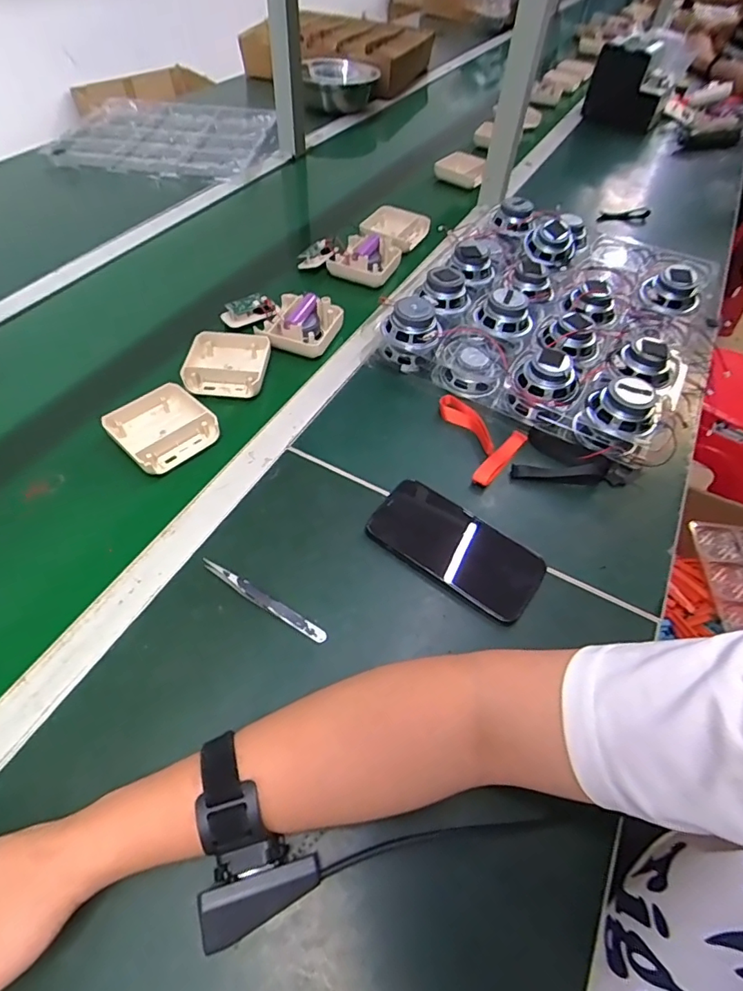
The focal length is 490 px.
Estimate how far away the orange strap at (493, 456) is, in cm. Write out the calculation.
Opposite edges: (439, 400), (524, 445)
Real span ≈ 10.7 cm
Span in the image = sqrt((524 - 439)^2 + (445 - 400)^2) = 96 px
Depth = focal length * real span / span in the image = 490 * 10.7 / 96 = 54.6 cm
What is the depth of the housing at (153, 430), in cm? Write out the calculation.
Opposite edges: (124, 451), (202, 403)
Real span ≈ 9.8 cm
Span in the image = sqrt((202 - 124)^2 + (451 - 403)^2) = 92 px
Depth = focal length * real span / span in the image = 490 * 9.8 / 92 = 52.2 cm
